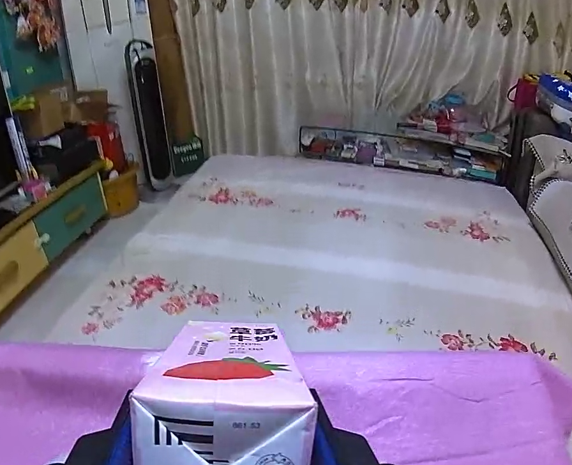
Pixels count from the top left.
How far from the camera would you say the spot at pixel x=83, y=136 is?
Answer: Looks like 183.9 centimetres.
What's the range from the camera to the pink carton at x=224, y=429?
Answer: It's roughly 8.8 centimetres from the lens.
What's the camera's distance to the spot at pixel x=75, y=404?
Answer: Roughly 23.9 centimetres from the viewpoint.
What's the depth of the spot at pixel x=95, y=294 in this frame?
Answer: I'd estimate 120.8 centimetres.
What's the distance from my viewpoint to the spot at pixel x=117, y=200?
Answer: Maybe 203.6 centimetres.
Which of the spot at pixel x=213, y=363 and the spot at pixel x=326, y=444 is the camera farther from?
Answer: The spot at pixel x=213, y=363, by depth.
